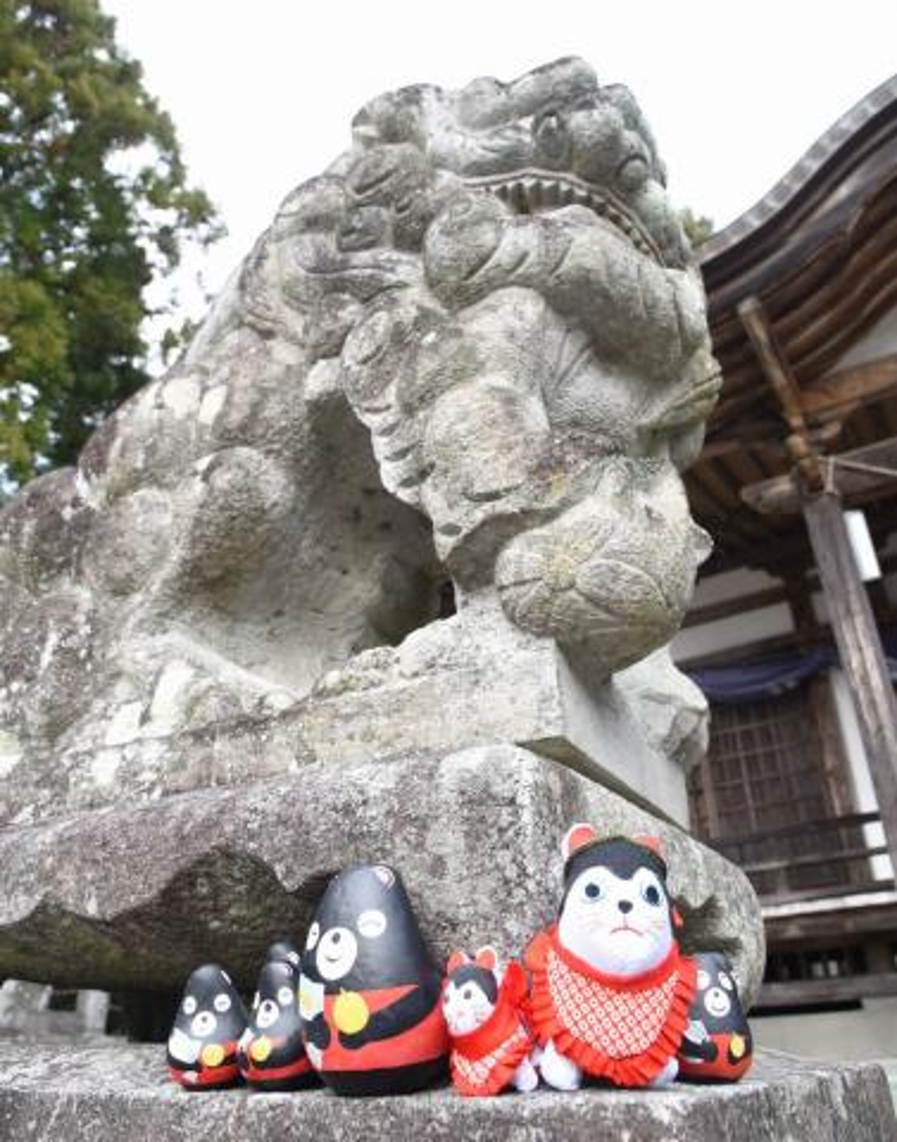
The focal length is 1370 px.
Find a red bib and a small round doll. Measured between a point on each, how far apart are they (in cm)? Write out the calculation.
Red bib: pixel (610, 1012), depth ≈ 77.0 cm
Small round doll: pixel (610, 969), depth ≈ 77.1 cm
Offset in the image plane ≈ 2.4 cm
Depth offset = 77.1 - 77.0 = 0.1 cm
Total distance = √(offset in the image plane² + depth offset²) = √(2.4² + 0.1²) = 2.4 cm
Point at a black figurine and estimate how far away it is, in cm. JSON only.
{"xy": [372, 988], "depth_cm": 78.7}
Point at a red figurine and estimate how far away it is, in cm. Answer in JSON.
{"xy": [488, 1026], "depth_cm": 77.5}
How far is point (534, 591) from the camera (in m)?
1.06
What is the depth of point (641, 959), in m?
0.77
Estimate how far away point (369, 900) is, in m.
0.83
